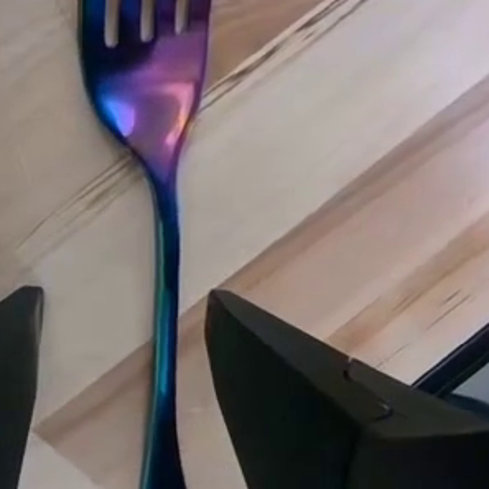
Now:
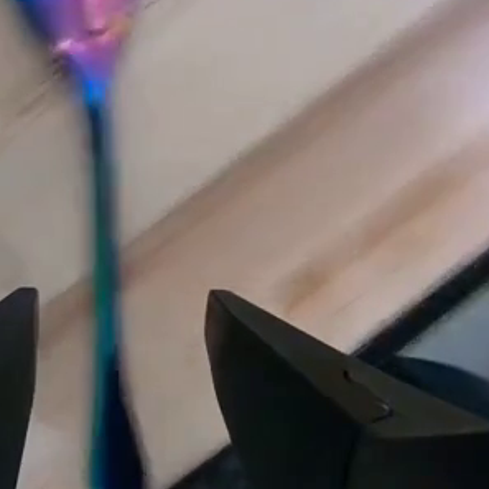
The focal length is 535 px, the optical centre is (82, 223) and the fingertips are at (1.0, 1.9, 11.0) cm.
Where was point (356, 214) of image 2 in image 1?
[393, 275]
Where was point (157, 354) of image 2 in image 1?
[207, 415]
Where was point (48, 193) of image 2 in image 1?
[114, 269]
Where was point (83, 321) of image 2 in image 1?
[140, 386]
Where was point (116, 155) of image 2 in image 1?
[179, 231]
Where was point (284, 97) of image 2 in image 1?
[328, 175]
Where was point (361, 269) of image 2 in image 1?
[401, 322]
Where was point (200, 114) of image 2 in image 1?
[258, 190]
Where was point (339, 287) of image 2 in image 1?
[381, 340]
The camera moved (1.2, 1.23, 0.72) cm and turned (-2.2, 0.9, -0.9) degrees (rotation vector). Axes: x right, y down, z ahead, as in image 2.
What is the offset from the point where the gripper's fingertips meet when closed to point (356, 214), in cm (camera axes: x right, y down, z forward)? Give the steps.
Match in image 1: (393, 275)
Lens distortion: small
With the camera's turn undone = (393, 275) rotated by (2.2, -0.9, 0.9) degrees = (380, 259)
Parallax in y = 259 − 214 = 45 px
Pixels from centre = 259 − 223 = 36 px
Depth = (focal length × move down − pixels from centre × move ahead) / parallax = (535 × 1.23 − 36 × 0.72) / 45 = (658.05 − 25.92) / 45 = 632.13 / 45 = 14.0 cm
Right of the camera = (x − centre x) × depth / focal length = (356 − 82) × 14.0 / 535 = 7.2 cm
Down from the camera = (y − centre y) × depth / focal length = (214 − 223) × 14.0 / 535 = -0.2 cm
Offset = (right, down, depth) − fingertips = (7.2, -0.2, 14.0) − (1.0, 1.9, 11.0) = (6.2, -2.1, 3.0) cm
Would the fingertips close on that exact spot? no
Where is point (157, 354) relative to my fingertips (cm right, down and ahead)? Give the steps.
Match in image 1: (207, 415)
Lens distortion: small
With the camera's turn undone = (207, 415) rotated by (2.2, -0.9, 0.9) degrees = (194, 393)
Parallax in y = 393 − 354 = 39 px
Pixels from centre = 393 − 223 = 170 px
Depth = (focal length × move down − pixels from centre × move ahead) / parallax = (535 × 1.23 − 170 × 0.72) / 39 = (658.05 − 122.4) / 39 = 535.65 / 39 = 13.7 cm
Right of the camera = (x − centre x) × depth / focal length = (157 − 82) × 13.7 / 535 = 1.9 cm
Down from the camera = (y − centre y) × depth / focal length = (354 − 223) × 13.7 / 535 = 3.4 cm
Offset = (right, down, depth) − fingertips = (1.9, 3.4, 13.7) − (1.0, 1.9, 11.0) = (0.9, 1.5, 2.7) cm
Would the fingertips close on that exact spot? no
